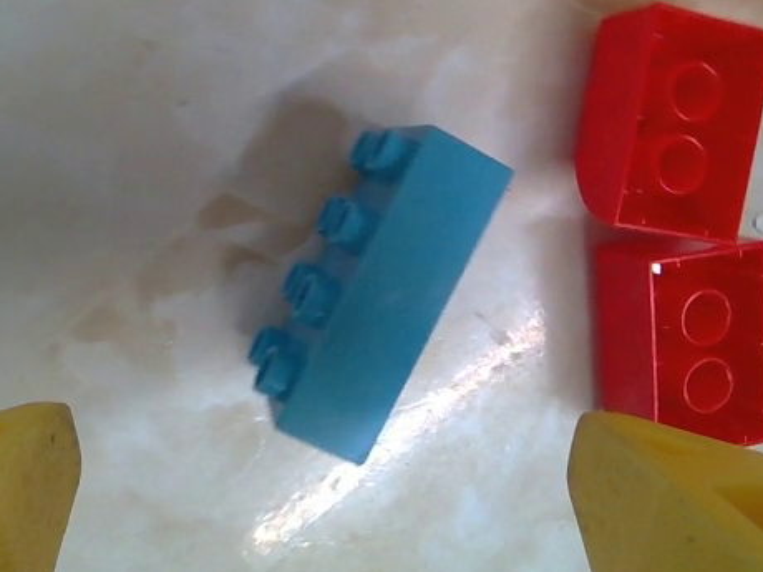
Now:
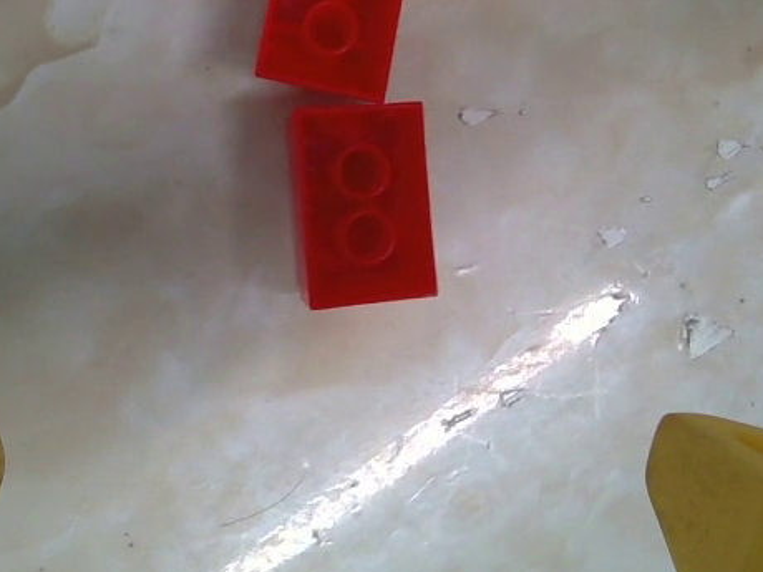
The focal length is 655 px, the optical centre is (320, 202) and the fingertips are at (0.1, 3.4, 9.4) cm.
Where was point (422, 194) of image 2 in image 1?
[762, 338]
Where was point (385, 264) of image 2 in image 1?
[721, 411]
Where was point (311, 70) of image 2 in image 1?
[658, 211]
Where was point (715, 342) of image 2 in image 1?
out of view
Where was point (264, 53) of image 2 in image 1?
[612, 195]
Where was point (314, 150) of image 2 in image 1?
[660, 298]
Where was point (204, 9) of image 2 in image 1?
[506, 122]
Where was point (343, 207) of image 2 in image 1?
[685, 355]
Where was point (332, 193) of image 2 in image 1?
[675, 341]
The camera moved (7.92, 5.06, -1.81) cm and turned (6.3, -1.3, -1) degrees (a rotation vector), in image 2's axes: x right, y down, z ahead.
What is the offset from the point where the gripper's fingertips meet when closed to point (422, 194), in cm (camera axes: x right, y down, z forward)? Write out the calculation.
Same point in image 1: (762, 338)
Lens distortion: small
Without the rotation = (762, 338) rotated by (-6.3, 1.3, 1) degrees = (795, 426)
Shift in x = 795 − 422 = 373 px
Pixels from centre = 795 − 320 = 475 px
Depth = (focal length × move right − pixels from centre × move ahead) ÷ shift = (655 × 7.92 − 475 × (-1.81)) ÷ 373 = (5187.6 − (-859.75)) ÷ 373 = 6047.35 ÷ 373 = 16.2 cm
Right of the camera = (x − centre x) × depth ÷ focal length = (422 − 320) × 16.2 ÷ 655 = 2.5 cm
Down from the camera = (y − centre y) × depth ÷ focal length = (194 − 202) × 16.2 ÷ 655 = -0.2 cm
From the fingertips = (right, down, depth) − fingertips = (2.5, -0.2, 16.2) − (0.1, 3.4, 9.4) = (2.4, -3.6, 6.8) cm
Between the fingers? no
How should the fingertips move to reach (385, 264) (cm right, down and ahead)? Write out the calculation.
Same point in image 1: (721, 411)
Lens distortion: small
Without the rotation = (721, 411) rotated by (-6.3, 1.3, 1) degrees = (755, 505)
Shift in x = 755 − 385 = 370 px
Pixels from centre = 755 − 320 = 435 px
Depth = (focal length × move right − pixels from centre × move ahead) ÷ shift = (655 × 7.92 − 435 × (-1.81)) ÷ 370 = (5187.6 − (-787.35)) ÷ 370 = 5974.95 ÷ 370 = 16.1 cm
Right of the camera = (x − centre x) × depth ÷ focal length = (385 − 320) × 16.1 ÷ 655 = 1.6 cm
Down from the camera = (y − centre y) × depth ÷ focal length = (264 − 202) × 16.1 ÷ 655 = 1.5 cm
From the fingertips = (right, down, depth) − fingertips = (1.6, 1.5, 16.1) − (0.1, 3.4, 9.4) = (1.5, -1.9, 6.7) cm
Between the fingers? no
